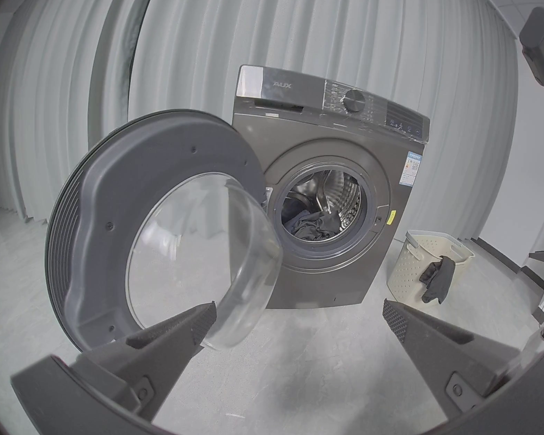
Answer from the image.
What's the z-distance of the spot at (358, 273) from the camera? around 647 mm
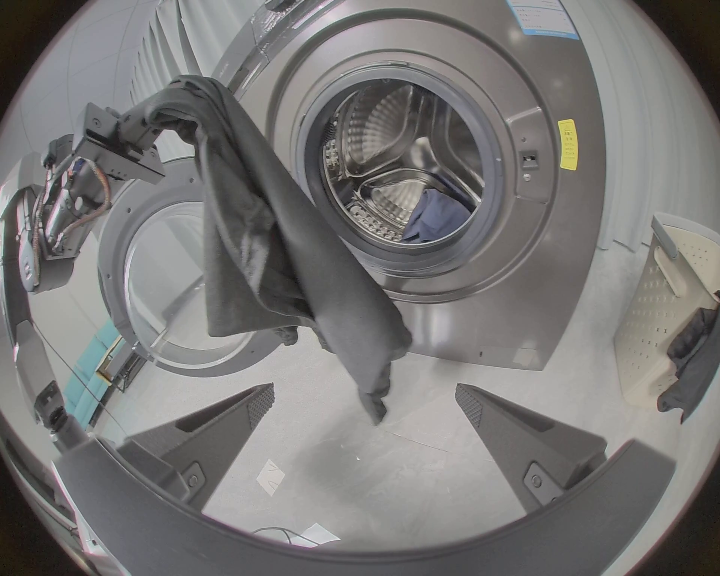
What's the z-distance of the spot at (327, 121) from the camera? around 259 mm
